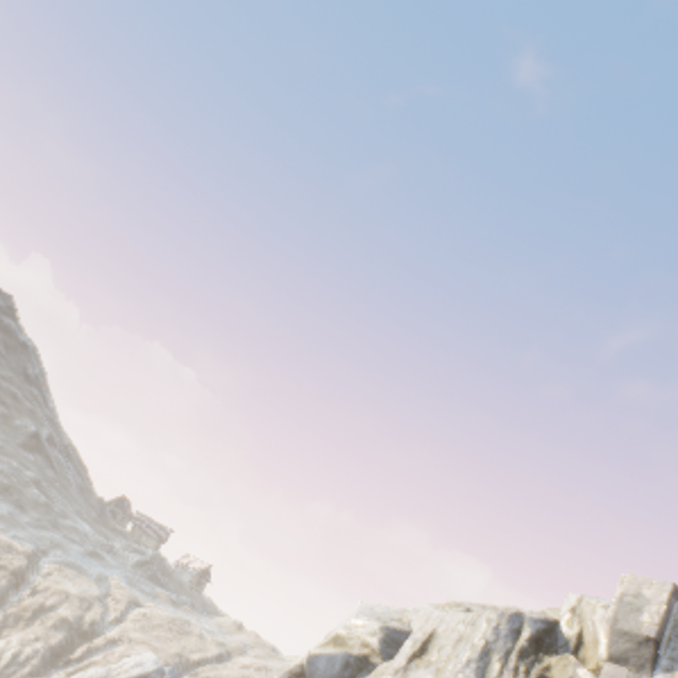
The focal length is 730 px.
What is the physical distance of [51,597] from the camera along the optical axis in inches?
2332

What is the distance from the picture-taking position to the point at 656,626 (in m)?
24.3

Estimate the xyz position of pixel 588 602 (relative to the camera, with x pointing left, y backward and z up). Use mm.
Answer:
(-9969, -31851, -11110)

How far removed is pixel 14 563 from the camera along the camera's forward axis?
6125 centimetres

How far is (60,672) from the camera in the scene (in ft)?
164

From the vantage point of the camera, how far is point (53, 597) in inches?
2343

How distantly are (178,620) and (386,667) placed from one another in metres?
44.6

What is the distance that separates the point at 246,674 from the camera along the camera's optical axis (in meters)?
63.0

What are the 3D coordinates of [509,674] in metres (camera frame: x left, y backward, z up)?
(-6.13, -28.08, -12.78)

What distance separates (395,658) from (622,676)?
1149 centimetres

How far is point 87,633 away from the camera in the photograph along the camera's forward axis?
191ft

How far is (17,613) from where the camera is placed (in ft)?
177

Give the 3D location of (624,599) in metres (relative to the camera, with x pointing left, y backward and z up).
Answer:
(-9.06, -25.45, -8.73)

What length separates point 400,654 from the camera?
108 feet
